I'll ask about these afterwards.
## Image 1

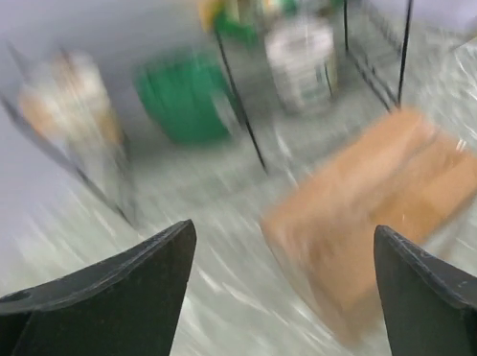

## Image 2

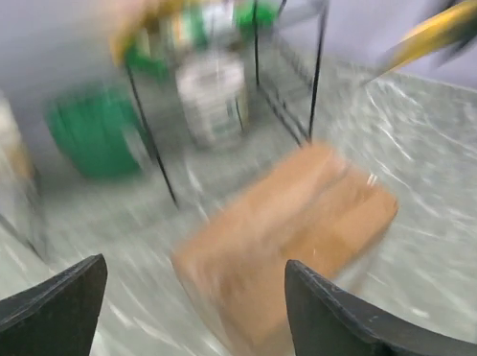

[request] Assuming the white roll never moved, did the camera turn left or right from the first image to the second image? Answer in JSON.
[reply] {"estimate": "right"}
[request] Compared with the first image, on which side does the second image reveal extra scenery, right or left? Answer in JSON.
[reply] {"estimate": "right"}
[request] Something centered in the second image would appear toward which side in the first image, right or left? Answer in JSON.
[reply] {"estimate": "right"}
